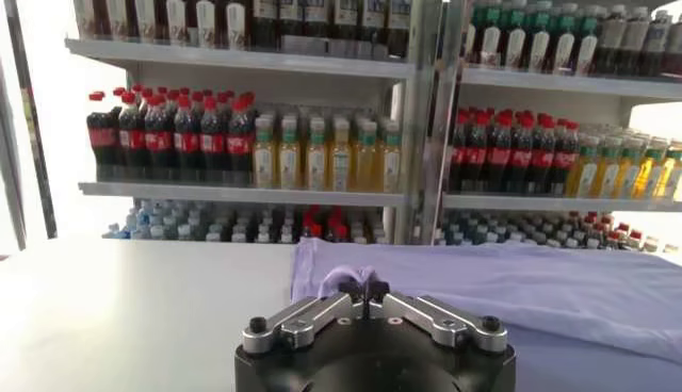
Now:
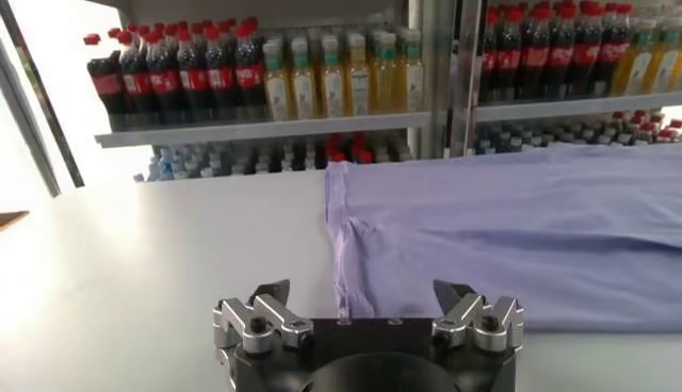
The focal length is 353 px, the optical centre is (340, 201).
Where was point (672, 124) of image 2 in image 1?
[620, 226]
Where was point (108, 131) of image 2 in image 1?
[92, 180]
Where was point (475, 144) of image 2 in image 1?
[445, 227]
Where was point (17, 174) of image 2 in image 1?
out of view
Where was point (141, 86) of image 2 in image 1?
[134, 142]
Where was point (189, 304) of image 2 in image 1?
[147, 369]
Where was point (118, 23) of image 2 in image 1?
[124, 84]
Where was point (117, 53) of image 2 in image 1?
[118, 110]
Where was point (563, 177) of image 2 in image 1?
[509, 273]
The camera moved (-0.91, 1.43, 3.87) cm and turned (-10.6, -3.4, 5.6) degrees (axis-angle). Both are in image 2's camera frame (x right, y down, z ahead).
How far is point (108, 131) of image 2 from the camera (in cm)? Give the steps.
Same point in image 1: (92, 180)
Lens distortion: small
Corrected for the turn = (92, 180) rotated by (10.6, 3.4, -5.6) degrees = (113, 138)
Parallax in y = 138 - 131 = 7 px, too small to triangulate
Estimated depth: about 91.8 cm
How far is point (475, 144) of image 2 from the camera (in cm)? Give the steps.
Same point in image 1: (445, 227)
Lens distortion: small
Corrected for the turn = (445, 227) rotated by (10.6, 3.4, -5.6) degrees = (468, 150)
Parallax in x = 468 - 475 = -7 px, too small to triangulate
Estimated depth: about 114.0 cm
